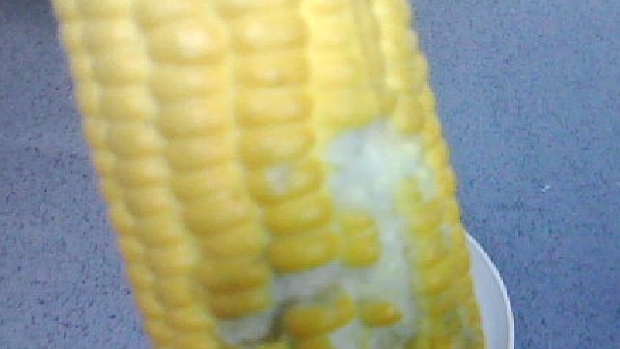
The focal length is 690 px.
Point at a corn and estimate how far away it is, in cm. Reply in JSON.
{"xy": [257, 105], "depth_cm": 7.5}
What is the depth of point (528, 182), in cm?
52.2
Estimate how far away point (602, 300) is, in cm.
46.5
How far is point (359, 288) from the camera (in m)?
0.083
